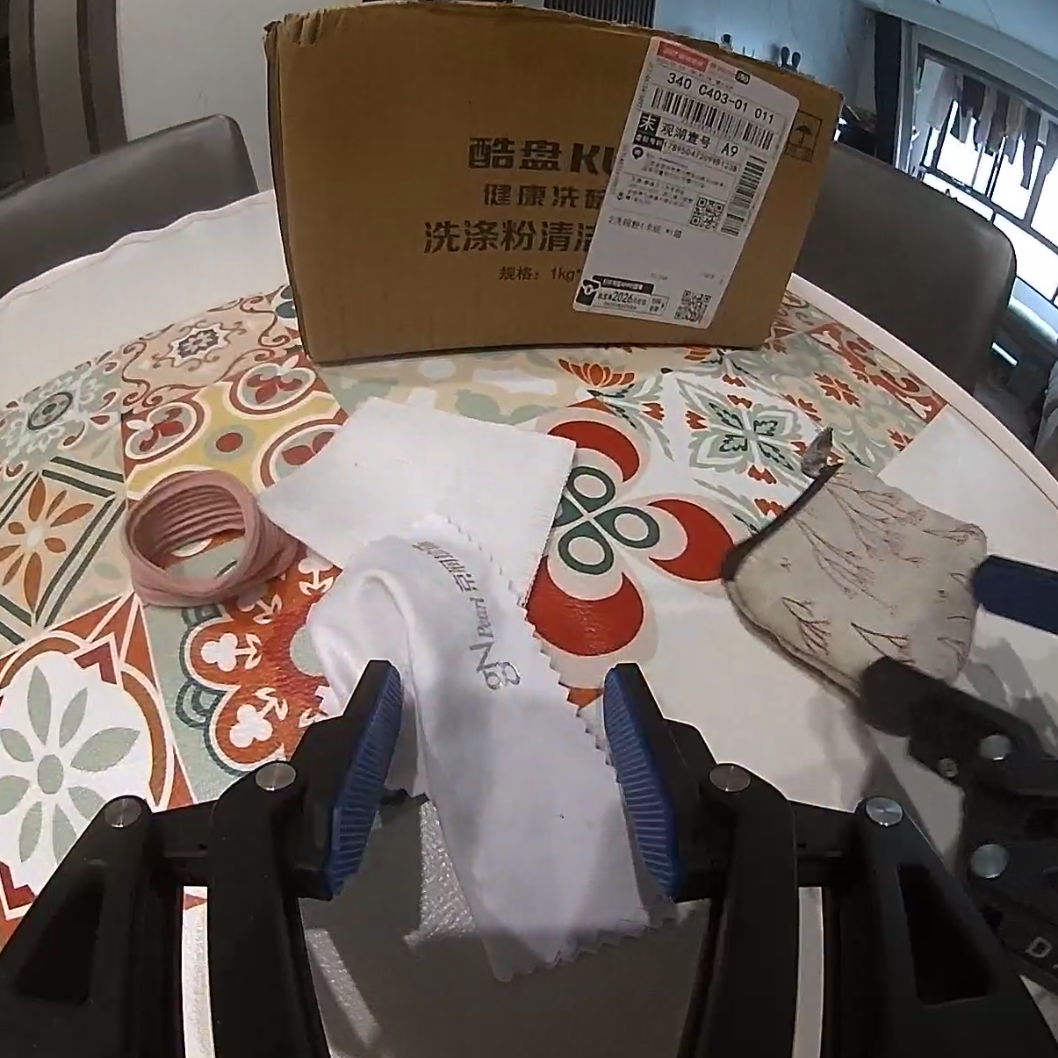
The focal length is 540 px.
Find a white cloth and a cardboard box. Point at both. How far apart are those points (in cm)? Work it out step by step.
White cloth: at (399, 464), depth ≈ 16.8 cm
Cardboard box: at (418, 123), depth ≈ 13.9 cm
Offset across the image ≈ 11.4 cm
Depth offset = 16.8 - 13.9 = 2.9 cm
Straight-line distance = sqrt(offset across the image^2 + depth offset^2) = sqrt(11.4^2 + 2.9^2) = 11.8 cm
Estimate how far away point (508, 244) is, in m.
0.184
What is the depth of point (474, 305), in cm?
20.4
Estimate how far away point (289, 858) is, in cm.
6.2
